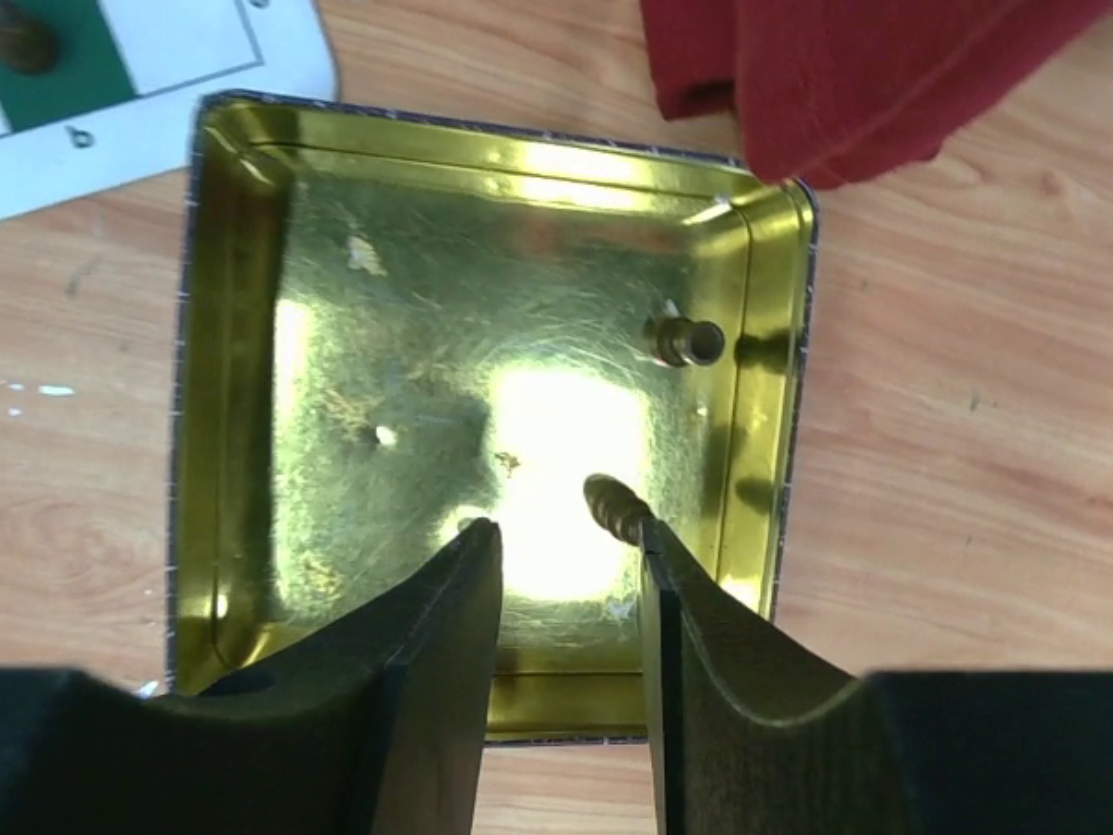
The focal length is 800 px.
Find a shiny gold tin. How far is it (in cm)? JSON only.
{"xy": [442, 268], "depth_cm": 25.7}
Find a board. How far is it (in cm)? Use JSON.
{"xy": [28, 143], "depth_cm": 22.9}
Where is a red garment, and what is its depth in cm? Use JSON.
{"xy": [853, 78], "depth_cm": 12.8}
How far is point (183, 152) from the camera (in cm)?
23.8
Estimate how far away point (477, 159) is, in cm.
23.9
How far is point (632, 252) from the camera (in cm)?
27.0
